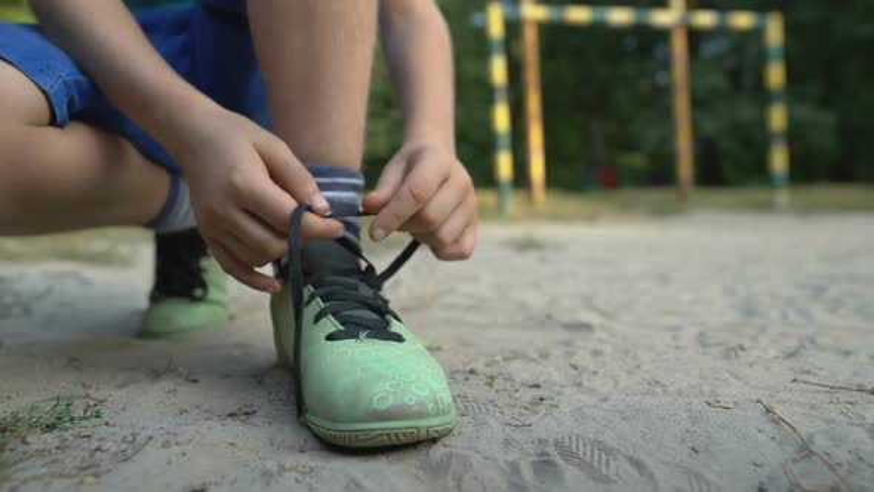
Query: Estimate the green sneaker at 354,350's real width, not how big it looks in the image.
(A) 5.6 in
(B) 2.8 in
(C) 1.4 in
Result: (B)
Query: Tell me: the shoe sole at 381,431 or the black shoelace at 341,297, which is nearer the camera?
(A) the black shoelace
(B) the shoe sole
Result: (B)
Query: For this photo, is the shoe tongue at 334,266 or the gray striped sock at 175,209 closer to the camera?
(A) the shoe tongue
(B) the gray striped sock
Result: (A)
